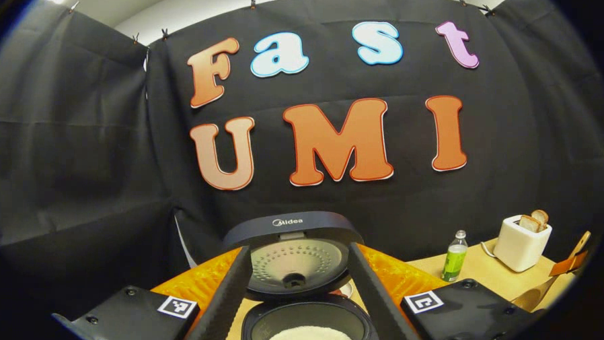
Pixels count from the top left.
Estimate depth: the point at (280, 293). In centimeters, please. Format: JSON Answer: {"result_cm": 31.5}
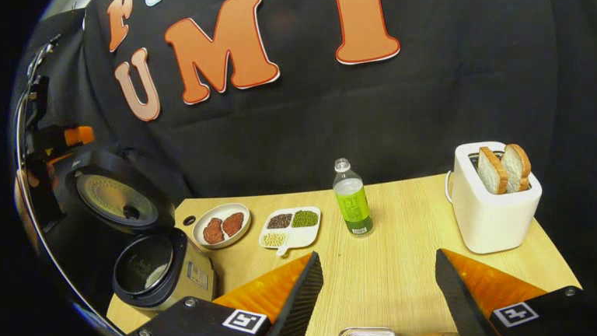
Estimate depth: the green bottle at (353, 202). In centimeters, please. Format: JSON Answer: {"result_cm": 46.7}
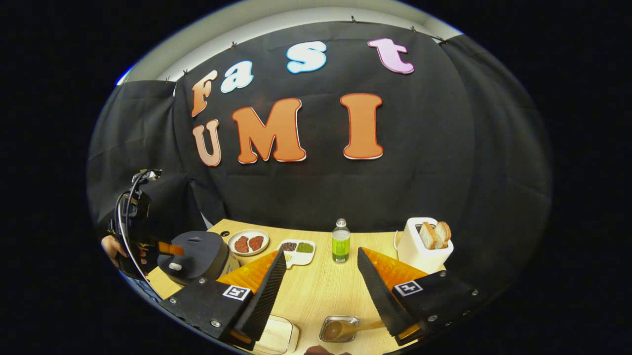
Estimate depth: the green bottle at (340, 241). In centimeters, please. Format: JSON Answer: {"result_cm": 44.6}
